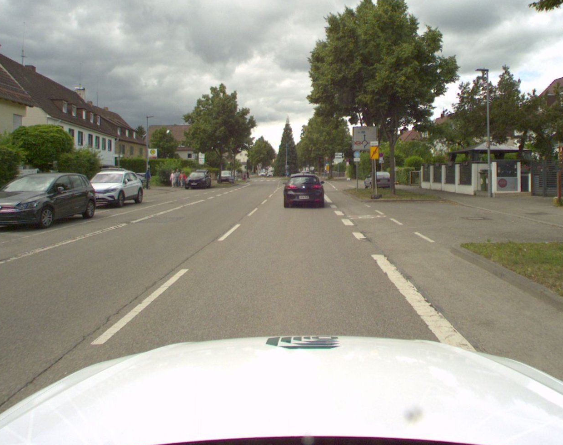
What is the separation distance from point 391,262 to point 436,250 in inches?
60.4

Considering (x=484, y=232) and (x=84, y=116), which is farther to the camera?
(x=84, y=116)

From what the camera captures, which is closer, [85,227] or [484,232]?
[484,232]

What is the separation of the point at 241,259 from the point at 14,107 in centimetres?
2638

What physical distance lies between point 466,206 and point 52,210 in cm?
1492

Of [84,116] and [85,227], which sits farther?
[84,116]

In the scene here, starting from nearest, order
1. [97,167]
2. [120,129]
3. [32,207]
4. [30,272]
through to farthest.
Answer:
1. [30,272]
2. [32,207]
3. [97,167]
4. [120,129]

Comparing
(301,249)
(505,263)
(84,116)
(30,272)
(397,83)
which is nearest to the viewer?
(505,263)

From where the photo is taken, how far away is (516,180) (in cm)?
2031

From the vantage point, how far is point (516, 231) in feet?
34.6

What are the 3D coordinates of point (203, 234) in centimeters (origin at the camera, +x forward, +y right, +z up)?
(1099, -186, -24)

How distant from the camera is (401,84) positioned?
1989 cm

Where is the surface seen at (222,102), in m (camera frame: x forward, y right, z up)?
(46.99, -6.25, 12.93)

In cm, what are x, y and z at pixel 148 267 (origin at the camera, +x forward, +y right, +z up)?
(725, -209, -68)

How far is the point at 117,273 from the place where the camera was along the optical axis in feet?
22.6

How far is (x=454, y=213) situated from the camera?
48.6 ft

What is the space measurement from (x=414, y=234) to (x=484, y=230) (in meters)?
2.04

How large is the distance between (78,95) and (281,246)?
56.6 m

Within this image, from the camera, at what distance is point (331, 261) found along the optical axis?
749 cm

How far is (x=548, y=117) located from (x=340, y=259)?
16.2m

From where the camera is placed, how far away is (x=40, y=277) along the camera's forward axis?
6719 mm

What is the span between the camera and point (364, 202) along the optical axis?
2104cm

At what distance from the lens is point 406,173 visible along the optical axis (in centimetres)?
3735
